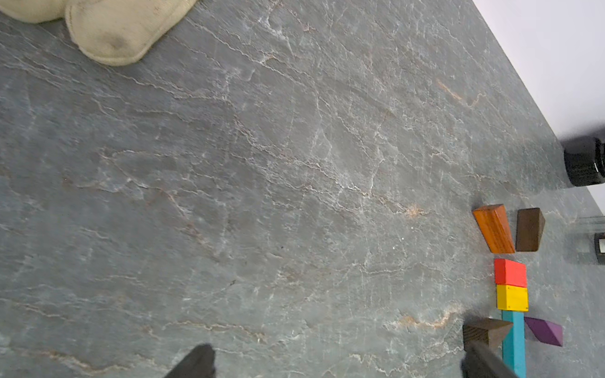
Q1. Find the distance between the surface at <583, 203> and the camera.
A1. I'd say 62.3 cm.

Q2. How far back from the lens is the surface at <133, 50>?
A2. Depth: 18.1 cm.

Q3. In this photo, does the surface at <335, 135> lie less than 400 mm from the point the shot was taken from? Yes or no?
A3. yes

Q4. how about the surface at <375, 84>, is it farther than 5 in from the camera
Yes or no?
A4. yes

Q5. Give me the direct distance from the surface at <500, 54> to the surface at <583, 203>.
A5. My estimate is 40.1 cm.

